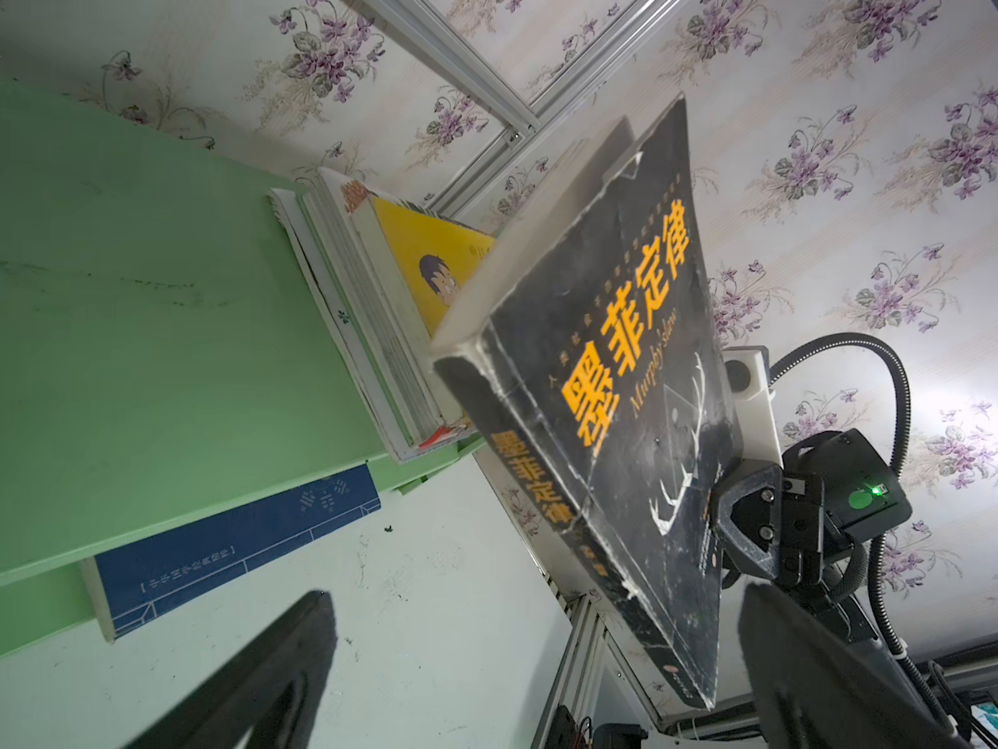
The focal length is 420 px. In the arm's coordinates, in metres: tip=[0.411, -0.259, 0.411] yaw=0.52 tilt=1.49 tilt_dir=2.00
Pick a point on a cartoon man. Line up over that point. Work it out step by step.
Cartoon man: pixel (430, 259)
Going straight down, the gripper lands at: (259, 746)
Offset right in the picture: about -0.045 m, ignoring height (the point only appears right of the landing spot because of the viewpoint)
Offset up in the picture: about 0.227 m
Picture right, in the arm's axes = (cos(yaw), sin(yaw)) = (cos(0.52), sin(0.52)) = (0.868, 0.497)
Picture up, in the arm's axes = (-sin(yaw), cos(yaw)) = (-0.497, 0.868)
Move = offset right * picture right + offset up * picture up = -0.045 * (0.868, 0.497) + 0.227 * (-0.497, 0.868) = (-0.152, 0.175) m
New position = tip + move = (0.411, -0.259) + (-0.152, 0.175) = (0.259, -0.084) m
Length of the move = sqrt((-0.152)^2 + 0.175^2) = 0.232 m
Lined up already (within 0.02 m)? 0.232 >= 0.02, so no
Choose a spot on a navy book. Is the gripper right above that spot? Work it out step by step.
Navy book: pixel (229, 552)
Going straight down, the gripper lands at: (259, 746)
Offset right in the picture: about -0.019 m
Offset up in the picture: about 0.114 m
Picture right, in the arm's axes = (cos(yaw), sin(yaw)) = (cos(0.52), sin(0.52)) = (0.868, 0.497)
Picture up, in the arm's axes = (-sin(yaw), cos(yaw)) = (-0.497, 0.868)
Move = offset right * picture right + offset up * picture up = -0.019 * (0.868, 0.497) + 0.114 * (-0.497, 0.868) = (-0.073, 0.090) m
New position = tip + move = (0.411, -0.259) + (-0.073, 0.090) = (0.338, -0.169) m
Length of the move = sqrt((-0.073)^2 + 0.090^2) = 0.116 m
Lined up (within 0.02 m)? 0.116 >= 0.02, so no
